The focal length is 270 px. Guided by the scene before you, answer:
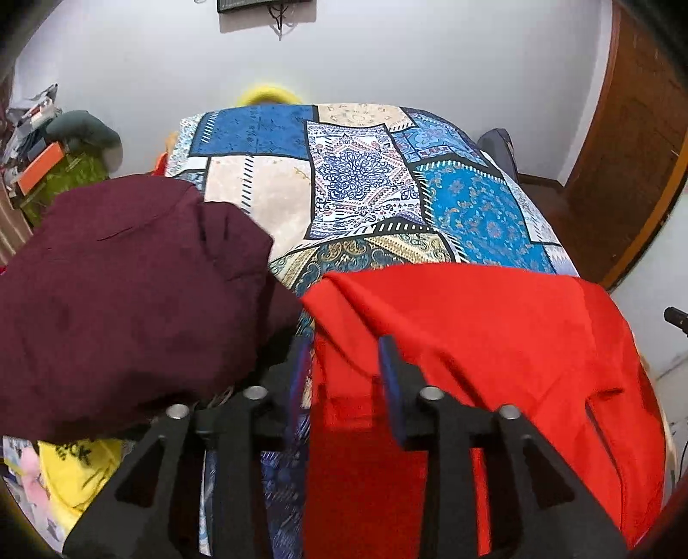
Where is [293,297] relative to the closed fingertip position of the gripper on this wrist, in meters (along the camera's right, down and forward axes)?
(-0.036, -0.021, 0.053)

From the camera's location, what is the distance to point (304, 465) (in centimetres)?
16.5

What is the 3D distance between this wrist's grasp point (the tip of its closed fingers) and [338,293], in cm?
8.7

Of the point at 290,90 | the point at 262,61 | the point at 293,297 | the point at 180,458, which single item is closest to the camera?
the point at 180,458

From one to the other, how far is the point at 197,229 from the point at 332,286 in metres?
0.117

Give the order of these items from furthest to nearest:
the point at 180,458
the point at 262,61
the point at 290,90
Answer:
the point at 290,90, the point at 262,61, the point at 180,458

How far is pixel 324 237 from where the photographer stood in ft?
1.047

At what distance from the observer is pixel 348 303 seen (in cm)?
20.9

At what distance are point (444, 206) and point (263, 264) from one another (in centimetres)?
29.6

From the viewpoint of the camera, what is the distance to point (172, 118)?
2.874 ft

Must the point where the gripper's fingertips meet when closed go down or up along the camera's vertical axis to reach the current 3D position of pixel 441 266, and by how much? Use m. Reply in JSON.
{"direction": "up", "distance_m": 0.046}

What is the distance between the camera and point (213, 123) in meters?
0.362

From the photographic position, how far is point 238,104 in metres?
0.929

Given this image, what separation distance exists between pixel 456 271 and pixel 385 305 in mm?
88

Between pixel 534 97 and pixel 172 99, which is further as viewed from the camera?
pixel 534 97

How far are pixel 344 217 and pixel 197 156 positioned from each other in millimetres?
251

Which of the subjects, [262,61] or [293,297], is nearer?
[293,297]

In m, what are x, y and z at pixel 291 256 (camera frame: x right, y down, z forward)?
(-0.059, -0.025, 0.288)

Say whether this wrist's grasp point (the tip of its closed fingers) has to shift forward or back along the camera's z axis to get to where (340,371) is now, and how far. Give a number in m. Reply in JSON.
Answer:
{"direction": "forward", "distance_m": 0.049}

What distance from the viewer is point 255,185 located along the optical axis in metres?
0.349

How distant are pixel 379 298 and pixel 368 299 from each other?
0.035 feet

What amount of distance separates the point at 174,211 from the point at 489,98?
1534 mm

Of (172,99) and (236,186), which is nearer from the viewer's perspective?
(236,186)

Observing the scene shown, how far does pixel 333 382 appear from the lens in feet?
0.571

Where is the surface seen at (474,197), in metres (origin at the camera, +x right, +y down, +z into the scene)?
(0.207, -0.130, 0.373)

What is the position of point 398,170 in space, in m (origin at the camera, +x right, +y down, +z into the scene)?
(0.088, -0.179, 0.404)

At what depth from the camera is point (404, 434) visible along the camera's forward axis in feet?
0.219
